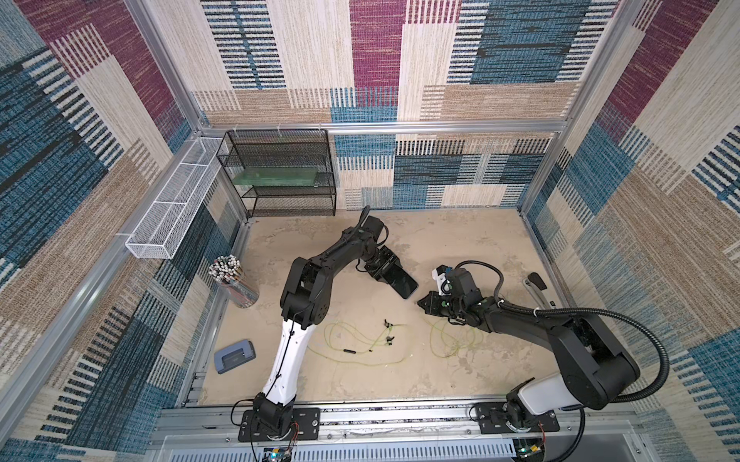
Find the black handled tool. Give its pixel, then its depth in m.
(533, 282), 0.961 m
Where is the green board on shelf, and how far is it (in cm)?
(254, 176), 99.6 cm
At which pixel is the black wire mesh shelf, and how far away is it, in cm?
(271, 170), 108.5 cm
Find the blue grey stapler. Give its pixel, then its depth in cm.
(241, 352), 84.8 cm
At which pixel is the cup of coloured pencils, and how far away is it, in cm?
(242, 292), 91.2 cm
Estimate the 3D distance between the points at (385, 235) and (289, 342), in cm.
43.0
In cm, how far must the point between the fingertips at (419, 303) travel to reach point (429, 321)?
6.8
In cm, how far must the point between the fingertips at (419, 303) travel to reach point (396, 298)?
9.9
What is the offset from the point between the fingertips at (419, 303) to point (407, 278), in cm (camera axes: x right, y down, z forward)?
-3.0, -7.2, 6.3
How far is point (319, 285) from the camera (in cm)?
61.0
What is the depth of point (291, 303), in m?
0.62
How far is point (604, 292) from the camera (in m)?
0.85
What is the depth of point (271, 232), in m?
1.17
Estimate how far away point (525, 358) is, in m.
0.85
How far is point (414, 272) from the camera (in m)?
1.05
